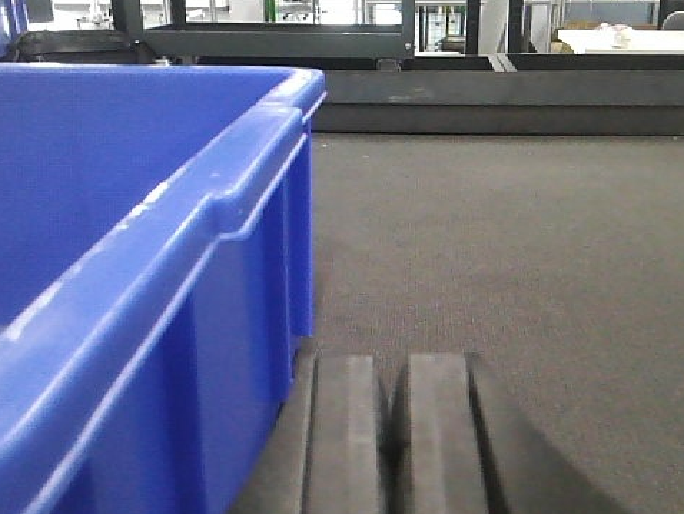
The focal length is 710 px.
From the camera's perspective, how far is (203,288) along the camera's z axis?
209mm

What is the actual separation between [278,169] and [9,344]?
0.478 ft

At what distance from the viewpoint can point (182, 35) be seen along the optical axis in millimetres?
1644

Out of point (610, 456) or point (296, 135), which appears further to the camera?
point (610, 456)

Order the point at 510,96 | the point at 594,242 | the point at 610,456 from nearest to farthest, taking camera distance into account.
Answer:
the point at 610,456, the point at 594,242, the point at 510,96

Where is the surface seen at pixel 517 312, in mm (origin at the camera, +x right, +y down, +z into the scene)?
(124, 40, 498)

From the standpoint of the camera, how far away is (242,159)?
23.8 cm

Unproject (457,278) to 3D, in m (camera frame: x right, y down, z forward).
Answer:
(0.090, 0.017, 0.552)

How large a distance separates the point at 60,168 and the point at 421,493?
40.5 centimetres

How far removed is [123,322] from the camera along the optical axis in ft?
0.470

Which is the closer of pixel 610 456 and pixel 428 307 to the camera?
pixel 610 456

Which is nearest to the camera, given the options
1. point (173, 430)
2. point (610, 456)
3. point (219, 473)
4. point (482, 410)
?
point (482, 410)

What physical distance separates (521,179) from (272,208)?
541 millimetres

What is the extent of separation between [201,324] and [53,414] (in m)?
0.094

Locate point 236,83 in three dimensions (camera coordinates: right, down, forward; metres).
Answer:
(-0.061, -0.100, 0.405)

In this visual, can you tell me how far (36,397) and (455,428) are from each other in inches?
2.66

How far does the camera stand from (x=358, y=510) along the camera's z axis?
0.078m

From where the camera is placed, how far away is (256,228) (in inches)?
10.99

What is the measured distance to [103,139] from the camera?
425 millimetres

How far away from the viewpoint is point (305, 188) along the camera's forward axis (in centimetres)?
38.8

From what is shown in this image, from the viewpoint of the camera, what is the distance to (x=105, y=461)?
0.475ft

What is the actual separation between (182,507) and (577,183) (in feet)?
2.134
